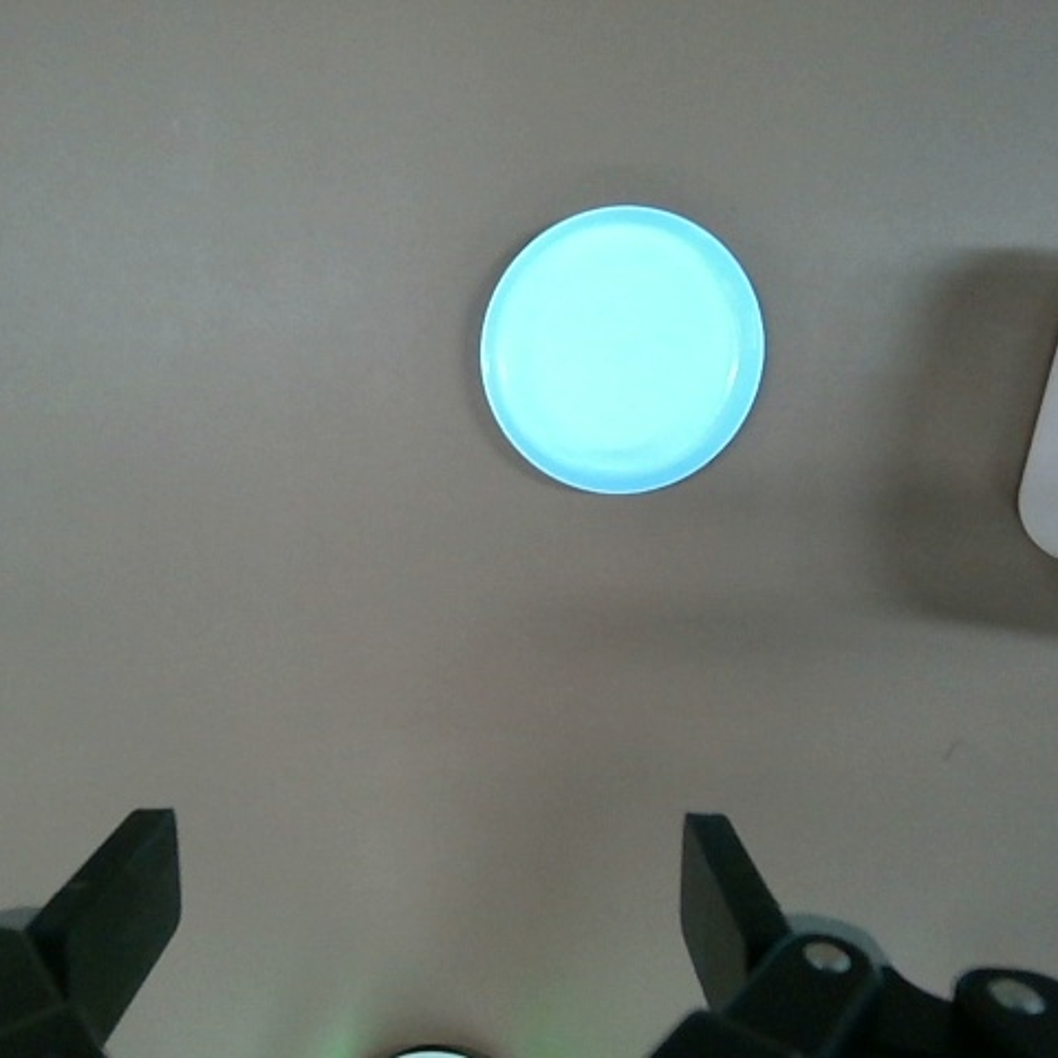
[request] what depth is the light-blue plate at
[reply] The range from the camera to the light-blue plate is 570 mm.
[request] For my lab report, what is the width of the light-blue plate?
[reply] The light-blue plate has a width of 185 mm.
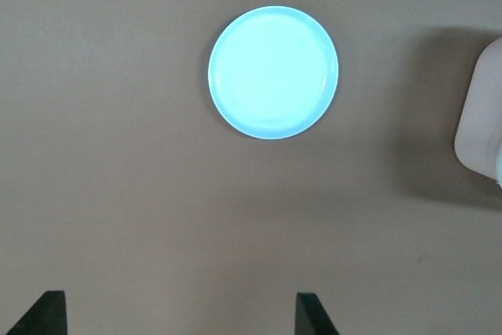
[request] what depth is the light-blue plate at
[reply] The range from the camera to the light-blue plate is 562 mm.
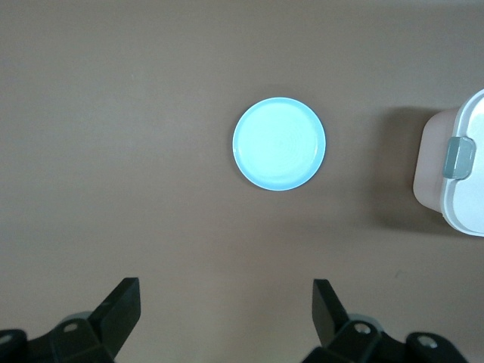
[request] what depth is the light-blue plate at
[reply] The range from the camera to the light-blue plate is 599 mm.
